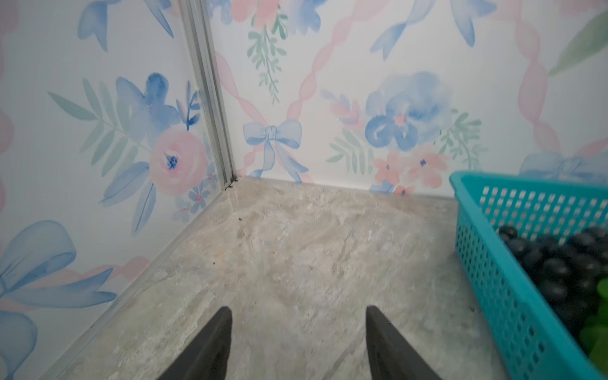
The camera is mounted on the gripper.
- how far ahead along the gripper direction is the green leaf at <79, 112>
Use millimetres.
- 225 millimeters
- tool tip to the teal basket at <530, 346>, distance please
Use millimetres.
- 200 millimeters
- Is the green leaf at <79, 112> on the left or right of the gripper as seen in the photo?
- left
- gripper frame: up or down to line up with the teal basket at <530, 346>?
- down
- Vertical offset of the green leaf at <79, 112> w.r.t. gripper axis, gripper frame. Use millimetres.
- up: 52 millimeters
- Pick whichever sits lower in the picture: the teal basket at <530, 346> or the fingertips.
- the teal basket at <530, 346>
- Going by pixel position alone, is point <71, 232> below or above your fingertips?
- above
